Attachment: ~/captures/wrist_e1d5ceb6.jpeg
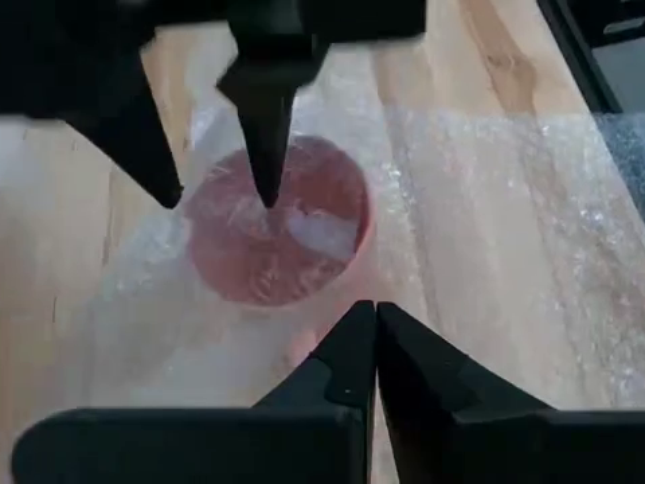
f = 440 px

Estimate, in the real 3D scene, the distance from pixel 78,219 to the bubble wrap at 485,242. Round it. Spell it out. Thirty centimetres.
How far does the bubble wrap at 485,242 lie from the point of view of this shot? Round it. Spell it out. Twenty-eight centimetres.
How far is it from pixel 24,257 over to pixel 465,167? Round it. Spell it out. Thirty-four centimetres.
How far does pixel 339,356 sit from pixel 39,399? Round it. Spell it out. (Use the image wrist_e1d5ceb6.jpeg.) Thirty centimetres.
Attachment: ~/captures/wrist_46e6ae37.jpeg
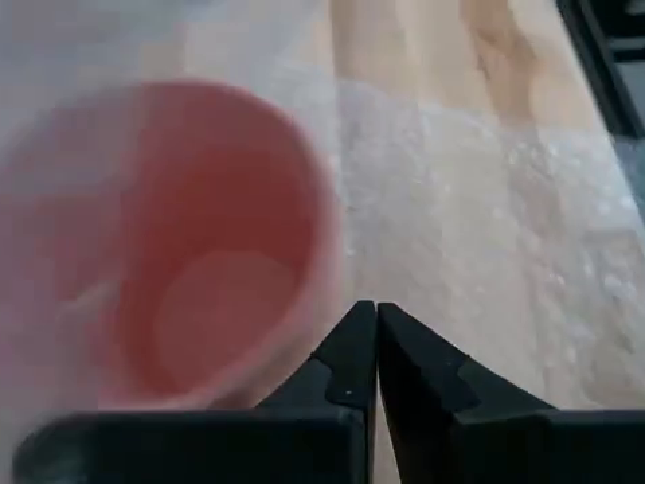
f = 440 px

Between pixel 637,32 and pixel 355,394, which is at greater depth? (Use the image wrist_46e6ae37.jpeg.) Pixel 637,32.
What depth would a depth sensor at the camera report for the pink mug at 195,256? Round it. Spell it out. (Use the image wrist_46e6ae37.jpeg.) Twenty centimetres.
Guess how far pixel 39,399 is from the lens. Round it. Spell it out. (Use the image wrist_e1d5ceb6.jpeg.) Twenty-nine centimetres.
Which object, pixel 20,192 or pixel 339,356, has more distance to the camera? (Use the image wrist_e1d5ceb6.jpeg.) Pixel 20,192.
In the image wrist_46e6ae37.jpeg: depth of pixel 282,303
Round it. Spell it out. Eighteen centimetres.
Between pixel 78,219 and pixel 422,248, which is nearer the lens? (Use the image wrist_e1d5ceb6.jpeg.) Pixel 422,248.
